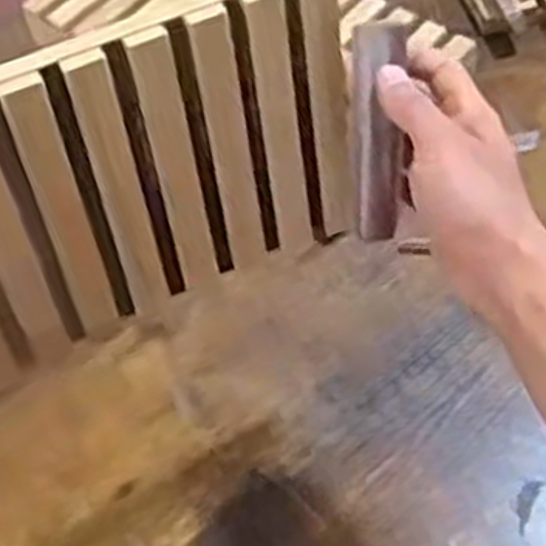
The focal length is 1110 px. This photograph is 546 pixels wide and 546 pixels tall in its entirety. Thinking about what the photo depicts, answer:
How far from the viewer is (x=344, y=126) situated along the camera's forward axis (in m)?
0.622

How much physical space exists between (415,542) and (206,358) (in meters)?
0.213

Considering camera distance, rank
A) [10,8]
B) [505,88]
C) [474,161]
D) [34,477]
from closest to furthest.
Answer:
[474,161]
[34,477]
[505,88]
[10,8]

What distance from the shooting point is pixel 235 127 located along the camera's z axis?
0.599 meters

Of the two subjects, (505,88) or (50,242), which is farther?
(505,88)

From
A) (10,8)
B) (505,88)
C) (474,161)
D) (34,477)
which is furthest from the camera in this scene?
(10,8)

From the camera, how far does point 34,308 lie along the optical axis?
605 mm

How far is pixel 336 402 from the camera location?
809mm

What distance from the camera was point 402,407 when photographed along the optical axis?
0.798 m

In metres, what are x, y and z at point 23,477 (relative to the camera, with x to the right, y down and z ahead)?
(-0.175, 0.144, 0.806)

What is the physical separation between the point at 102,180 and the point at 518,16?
1.877ft

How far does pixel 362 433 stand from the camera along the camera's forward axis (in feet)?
2.597

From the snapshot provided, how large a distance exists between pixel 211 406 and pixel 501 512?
0.225 metres

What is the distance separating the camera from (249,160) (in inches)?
24.36

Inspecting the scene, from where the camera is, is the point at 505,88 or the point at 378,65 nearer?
the point at 378,65

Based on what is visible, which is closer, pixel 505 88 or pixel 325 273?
pixel 325 273

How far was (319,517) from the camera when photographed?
76.1 centimetres

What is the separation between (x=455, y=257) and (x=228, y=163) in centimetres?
14.7

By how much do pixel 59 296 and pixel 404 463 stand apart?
0.951ft

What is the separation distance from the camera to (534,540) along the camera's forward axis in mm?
728

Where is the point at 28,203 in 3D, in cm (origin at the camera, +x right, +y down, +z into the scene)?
(-12.0, -3.4, 56.1)

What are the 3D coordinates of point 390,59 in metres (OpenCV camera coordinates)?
(0.061, -0.111, 0.571)

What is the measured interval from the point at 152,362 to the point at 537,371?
0.392m
